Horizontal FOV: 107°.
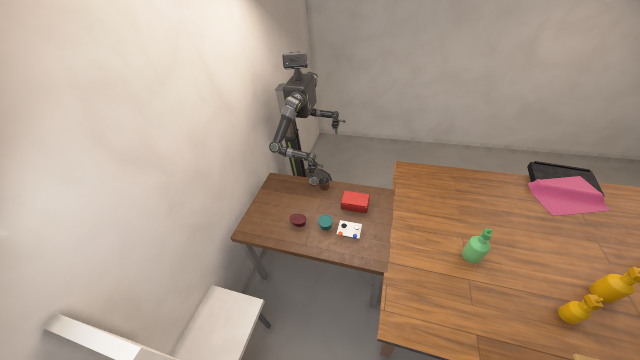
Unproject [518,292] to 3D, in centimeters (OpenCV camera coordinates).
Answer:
(107.9, 61.1, 129.8)

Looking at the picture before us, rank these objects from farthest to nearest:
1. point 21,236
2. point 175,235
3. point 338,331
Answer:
point 338,331, point 175,235, point 21,236

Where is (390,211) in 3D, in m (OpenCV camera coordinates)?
(0.517, 0.231, 1.752)

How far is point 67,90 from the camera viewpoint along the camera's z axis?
2.746ft

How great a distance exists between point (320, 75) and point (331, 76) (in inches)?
6.01

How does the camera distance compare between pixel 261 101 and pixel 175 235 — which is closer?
pixel 175 235

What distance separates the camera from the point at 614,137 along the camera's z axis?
9.112 feet

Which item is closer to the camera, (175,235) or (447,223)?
(175,235)

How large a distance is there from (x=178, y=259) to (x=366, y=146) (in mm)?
2782

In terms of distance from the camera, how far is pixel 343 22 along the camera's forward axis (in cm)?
271.5

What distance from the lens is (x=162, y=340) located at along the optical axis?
1.381 m

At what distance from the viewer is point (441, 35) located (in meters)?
2.551

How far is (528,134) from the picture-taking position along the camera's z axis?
118.78 inches

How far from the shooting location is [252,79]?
189.8cm

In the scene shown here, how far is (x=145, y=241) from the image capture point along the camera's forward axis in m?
1.197

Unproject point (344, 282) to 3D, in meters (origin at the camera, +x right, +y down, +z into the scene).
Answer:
(0.221, 0.927, 2.158)

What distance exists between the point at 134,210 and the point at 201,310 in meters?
0.904

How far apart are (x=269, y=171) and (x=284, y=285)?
1085 mm

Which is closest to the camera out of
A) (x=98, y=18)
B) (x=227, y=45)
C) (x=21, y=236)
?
(x=21, y=236)

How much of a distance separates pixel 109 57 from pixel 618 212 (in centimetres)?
296.6

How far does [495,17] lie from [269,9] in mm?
2171

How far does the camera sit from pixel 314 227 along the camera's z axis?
1713 mm
